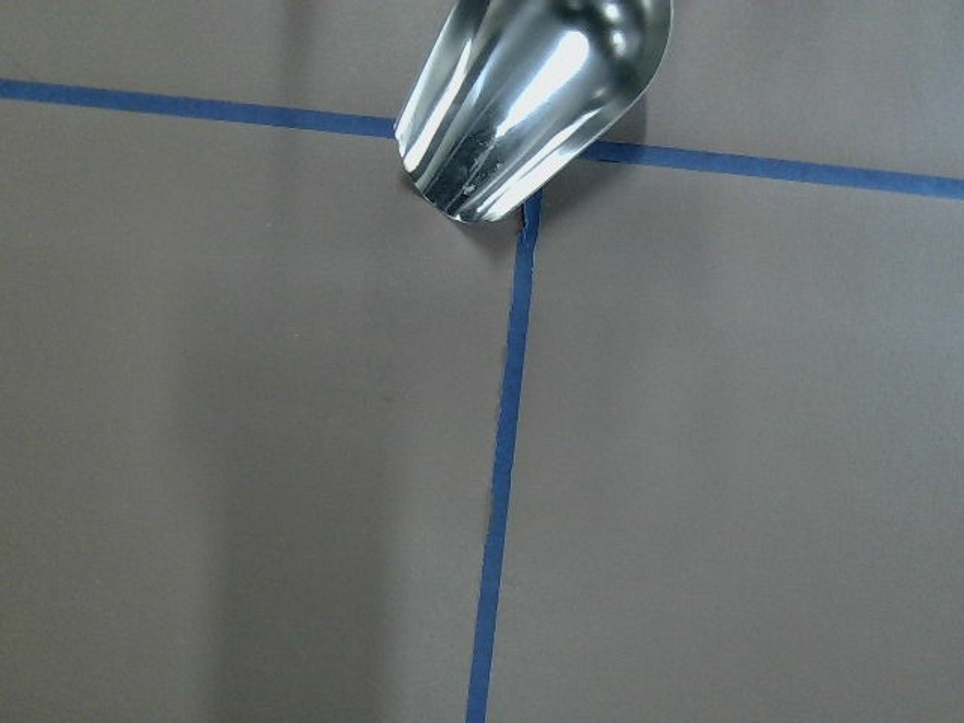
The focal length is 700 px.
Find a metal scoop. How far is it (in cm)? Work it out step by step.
Pixel: (527, 79)
Opposite edges: (402, 111), (624, 111)
Span in the image = 624 - 402 = 222 px
True span ≈ 10.7 cm
Depth = focal length * true span / span in the image = 700 * 10.7 / 222 = 33.7 cm
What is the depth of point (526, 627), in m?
0.36
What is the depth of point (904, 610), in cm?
36.0
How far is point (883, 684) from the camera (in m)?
0.36
